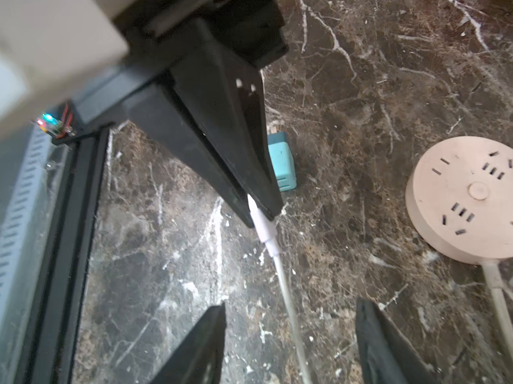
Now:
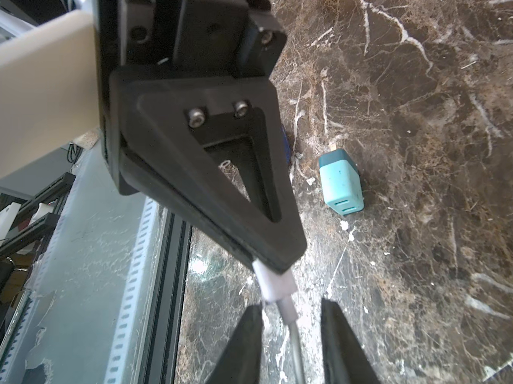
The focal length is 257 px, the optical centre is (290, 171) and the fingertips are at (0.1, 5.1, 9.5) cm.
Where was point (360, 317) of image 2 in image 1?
[289, 278]
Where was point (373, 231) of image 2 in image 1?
[303, 207]
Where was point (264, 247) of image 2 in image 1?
[268, 199]
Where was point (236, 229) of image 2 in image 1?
[253, 182]
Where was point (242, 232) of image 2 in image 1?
[257, 184]
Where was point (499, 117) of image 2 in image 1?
[399, 125]
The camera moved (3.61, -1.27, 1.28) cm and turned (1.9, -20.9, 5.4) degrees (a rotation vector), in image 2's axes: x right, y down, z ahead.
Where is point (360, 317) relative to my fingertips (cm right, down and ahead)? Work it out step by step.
Same point in image 1: (289, 278)
Lens distortion: small
Corrected for the turn = (289, 278) rotated by (-1.9, 20.9, -5.4) degrees = (400, 292)
Shift in x = 400 - 360 = 40 px
Pixels from centre = 400 - 290 = 110 px
Depth = (focal length * move right - pixels from centre * move ahead) / shift = (257 * 3.61 - 110 * 1.28) / 40 = (927.77 - 140.8) / 40 = 786.97 / 40 = 19.7 cm
Right of the camera: about 5.4 cm
Down from the camera: about 10.5 cm
Offset = (right, down, depth) - fingertips = (5.4, 10.5, 19.7) - (0.1, 5.1, 9.5) = (5.3, 5.4, 10.2) cm
Between the fingers? no
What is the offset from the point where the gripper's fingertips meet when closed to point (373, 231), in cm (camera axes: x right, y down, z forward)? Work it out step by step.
Same point in image 1: (303, 207)
Lens distortion: small
Corrected for the turn = (303, 207) rotated by (-1.9, 20.9, -5.4) degrees = (408, 213)
Shift in x = 408 - 373 = 35 px
Pixels from centre = 408 - 290 = 118 px
Depth = (focal length * move right - pixels from centre * move ahead) / shift = (257 * 3.61 - 118 * 1.28) / 35 = (927.77 - 151.04) / 35 = 776.73 / 35 = 22.2 cm
Right of the camera: about 7.2 cm
Down from the camera: about 4.9 cm
Offset = (right, down, depth) - fingertips = (7.2, 4.9, 22.2) - (0.1, 5.1, 9.5) = (7.1, -0.2, 12.7) cm
Between the fingers? no
